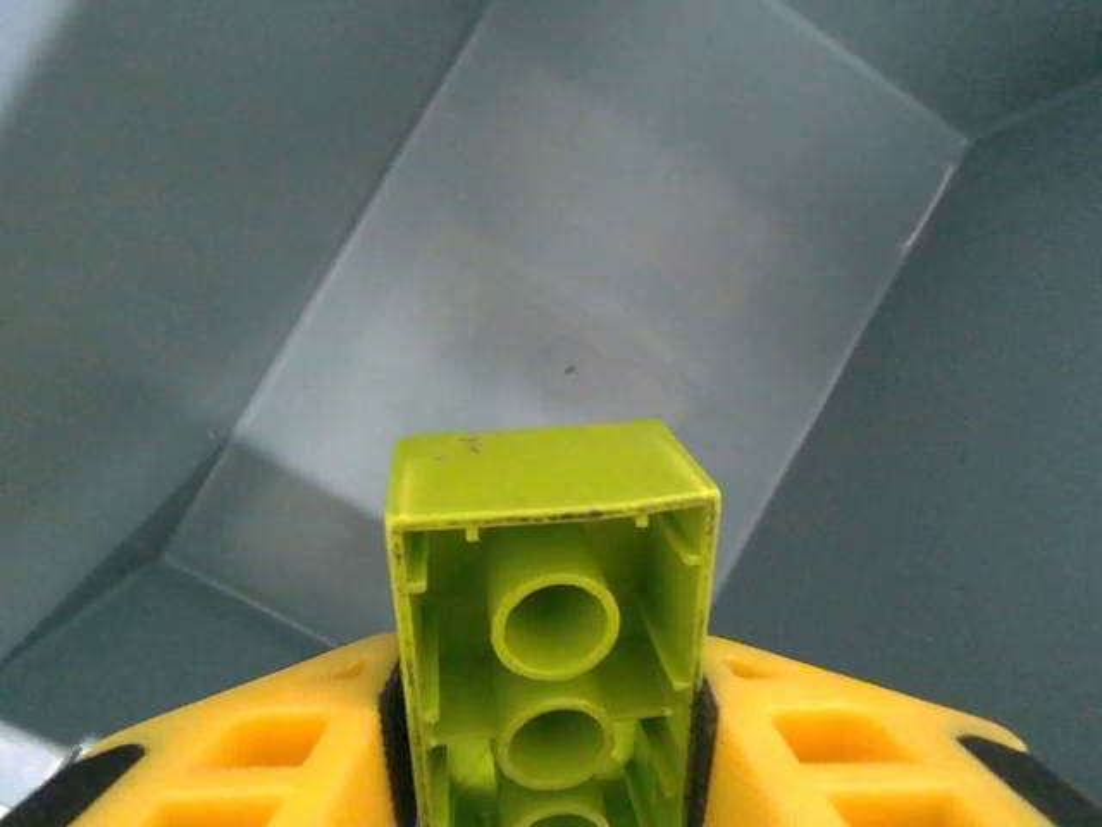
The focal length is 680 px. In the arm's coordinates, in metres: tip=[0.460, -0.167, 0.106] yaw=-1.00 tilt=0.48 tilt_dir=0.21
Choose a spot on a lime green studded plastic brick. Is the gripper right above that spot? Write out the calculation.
Lime green studded plastic brick: at (553, 550)
Going straight down, the gripper lands at: (546, 671)
Offset right in the picture ≈ -0.004 m
Offset up in the picture ≈ 0.022 m
Picture right, in the arm's axes = (cos(yaw), sin(yaw)) = (cos(-1.00), sin(-1.00)) = (0.540, -0.841)
Picture up, in the arm's axes = (-sin(yaw), cos(yaw)) = (0.841, 0.540)
Move = offset right × picture right + offset up × picture up = -0.004 × (0.540, -0.841) + 0.022 × (0.841, 0.540) = (0.016, 0.015) m
New position = tip + move = (0.460, -0.167) + (0.016, 0.015) = (0.476, -0.152) m
Length of the move = √(0.016² + 0.015²) = 0.022 m
Lined up (within 0.02 m)? 0.022 ≥ 0.02, so no
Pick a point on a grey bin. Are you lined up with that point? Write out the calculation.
Grey bin: at (817, 297)
Going straight down, the gripper lands at: (546, 671)
Offset right in the picture ≈ 0.088 m
Offset up in the picture ≈ 0.066 m
Picture right, in the arm's axes = (cos(yaw), sin(yaw)) = (cos(-1.00), sin(-1.00)) = (0.540, -0.841)
Picture up, in the arm's axes = (-sin(yaw), cos(yaw)) = (0.841, 0.540)
Move = offset right × picture right + offset up × picture up = 0.088 × (0.540, -0.841) + 0.066 × (0.841, 0.540) = (0.103, -0.038) m
New position = tip + move = (0.460, -0.167) + (0.103, -0.038) = (0.563, -0.205) m
Length of the move = √(0.103² + (-0.038)²) = 0.110 m
Lined up (within 0.02 m)? 0.110 ≥ 0.02, so no
